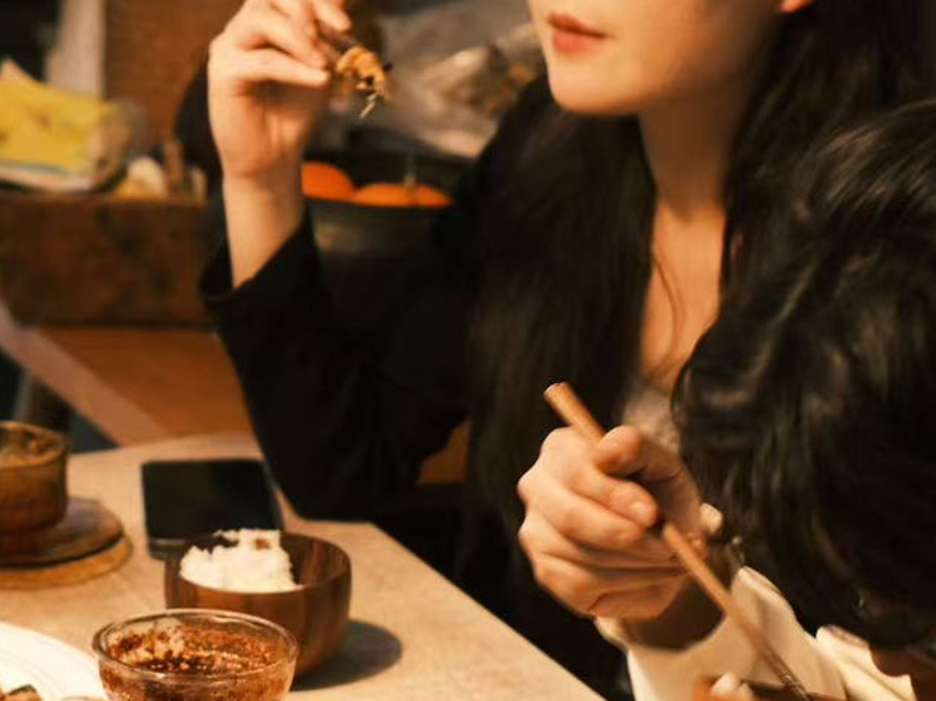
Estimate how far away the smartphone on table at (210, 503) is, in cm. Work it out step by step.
Edge pixels: (142, 508), (281, 508)
Actual span ~ 14.0 cm
Span in pixels = 281 - 142 = 139 px
Focal length ~ 2260 px
Depth = focal length * actual span / span in pixels = 2260 * 14.0 / 139 = 227.6 cm
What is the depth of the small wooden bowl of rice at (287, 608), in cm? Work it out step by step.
Edge pixels: (164, 598), (351, 598)
Actual span ~ 16.0 cm
Span in pixels = 351 - 164 = 187 px
Depth = focal length * actual span / span in pixels = 2260 * 16.0 / 187 = 193.4 cm
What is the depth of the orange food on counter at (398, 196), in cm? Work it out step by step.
Edge pixels: (348, 196), (447, 196)
Actual span ~ 13.0 cm
Span in pixels = 447 - 348 = 99 px
Depth = focal length * actual span / span in pixels = 2260 * 13.0 / 99 = 296.8 cm
